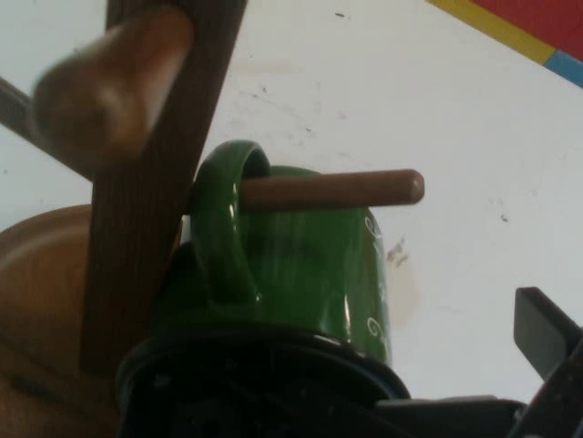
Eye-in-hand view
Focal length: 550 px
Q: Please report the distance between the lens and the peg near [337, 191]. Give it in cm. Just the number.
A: 13.8
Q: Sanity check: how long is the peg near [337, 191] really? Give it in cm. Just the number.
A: 4.7
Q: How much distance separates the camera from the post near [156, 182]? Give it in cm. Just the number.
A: 13.2
